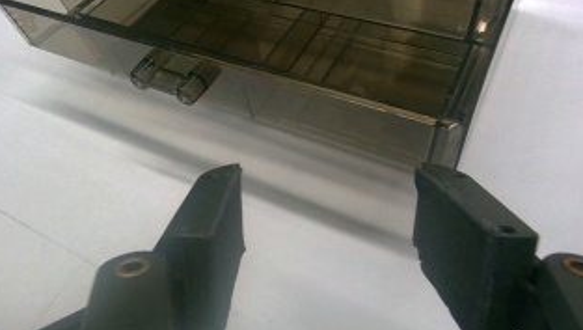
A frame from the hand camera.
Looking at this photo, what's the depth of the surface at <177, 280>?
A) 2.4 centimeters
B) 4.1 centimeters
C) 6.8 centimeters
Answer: C
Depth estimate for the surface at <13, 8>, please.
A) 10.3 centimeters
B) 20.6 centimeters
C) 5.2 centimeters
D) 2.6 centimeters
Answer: B
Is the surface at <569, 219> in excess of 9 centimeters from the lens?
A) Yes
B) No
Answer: A
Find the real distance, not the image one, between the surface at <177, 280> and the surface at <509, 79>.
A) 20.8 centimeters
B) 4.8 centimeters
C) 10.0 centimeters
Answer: A
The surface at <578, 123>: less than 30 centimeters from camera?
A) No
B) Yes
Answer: B
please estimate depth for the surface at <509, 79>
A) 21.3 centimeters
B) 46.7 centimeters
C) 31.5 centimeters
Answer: A
